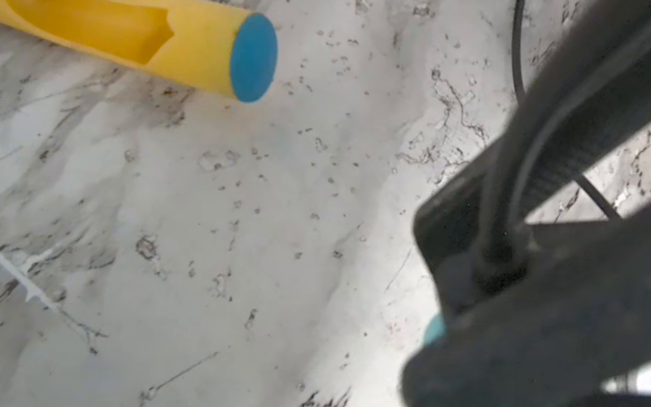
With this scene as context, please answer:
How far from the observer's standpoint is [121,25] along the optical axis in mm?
187

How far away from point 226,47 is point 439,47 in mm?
76

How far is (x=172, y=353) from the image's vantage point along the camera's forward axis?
0.190 meters

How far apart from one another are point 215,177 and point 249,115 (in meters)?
0.023

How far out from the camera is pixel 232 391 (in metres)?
0.185

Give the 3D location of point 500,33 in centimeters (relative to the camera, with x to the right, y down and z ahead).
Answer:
(6.7, -6.1, 20.1)

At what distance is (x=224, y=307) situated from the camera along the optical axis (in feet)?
0.626

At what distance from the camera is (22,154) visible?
208 millimetres

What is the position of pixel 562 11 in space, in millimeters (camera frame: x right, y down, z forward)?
(93, -72, 200)

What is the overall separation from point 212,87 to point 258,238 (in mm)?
47

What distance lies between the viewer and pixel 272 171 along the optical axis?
0.198 meters

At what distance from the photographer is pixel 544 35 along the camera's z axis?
0.653 feet

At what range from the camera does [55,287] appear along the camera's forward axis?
0.198 m

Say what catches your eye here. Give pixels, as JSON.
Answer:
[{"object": "black cable", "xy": [517, 20]}, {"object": "black usb plug", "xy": [495, 268]}]

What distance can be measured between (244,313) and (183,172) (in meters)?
0.048
